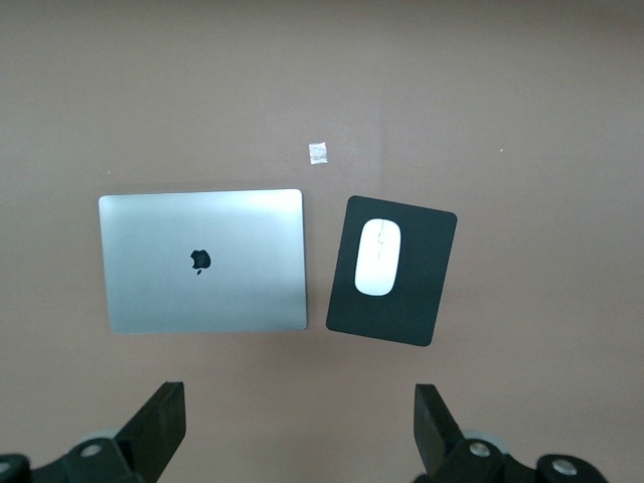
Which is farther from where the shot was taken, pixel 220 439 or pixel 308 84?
pixel 220 439

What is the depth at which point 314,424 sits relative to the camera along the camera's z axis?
0.610 m

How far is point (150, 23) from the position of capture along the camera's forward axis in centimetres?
55.6

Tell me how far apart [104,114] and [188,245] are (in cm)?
23.0

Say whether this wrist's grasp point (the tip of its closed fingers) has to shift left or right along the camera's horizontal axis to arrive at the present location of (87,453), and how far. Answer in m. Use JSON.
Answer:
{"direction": "left", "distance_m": 0.053}

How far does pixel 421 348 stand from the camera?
59.4 centimetres

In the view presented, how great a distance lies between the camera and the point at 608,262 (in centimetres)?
57.2

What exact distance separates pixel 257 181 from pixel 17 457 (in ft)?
1.622

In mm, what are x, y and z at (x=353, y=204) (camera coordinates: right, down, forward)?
(42, -60, 574)

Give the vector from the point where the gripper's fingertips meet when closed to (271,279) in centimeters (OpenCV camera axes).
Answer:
(-6.9, -1.3, 41.3)

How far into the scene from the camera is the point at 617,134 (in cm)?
55.3

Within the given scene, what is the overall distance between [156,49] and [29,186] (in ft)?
0.925

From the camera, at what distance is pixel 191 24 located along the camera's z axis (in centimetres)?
55.4

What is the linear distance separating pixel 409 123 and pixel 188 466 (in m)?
0.635

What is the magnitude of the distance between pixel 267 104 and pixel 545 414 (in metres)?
0.632

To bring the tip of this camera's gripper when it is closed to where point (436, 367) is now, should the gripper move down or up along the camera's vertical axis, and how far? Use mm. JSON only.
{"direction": "down", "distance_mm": 125}

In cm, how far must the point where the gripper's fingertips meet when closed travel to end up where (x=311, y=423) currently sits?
49.6

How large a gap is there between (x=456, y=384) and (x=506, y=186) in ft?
1.012

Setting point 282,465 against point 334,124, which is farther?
point 282,465

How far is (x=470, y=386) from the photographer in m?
0.598

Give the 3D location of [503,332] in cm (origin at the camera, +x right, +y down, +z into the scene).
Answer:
(27.0, 13.1, 58.8)

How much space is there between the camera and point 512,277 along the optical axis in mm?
579

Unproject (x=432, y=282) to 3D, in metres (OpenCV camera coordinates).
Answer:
(0.160, 0.054, 0.583)

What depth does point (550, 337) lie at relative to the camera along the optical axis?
0.586 metres
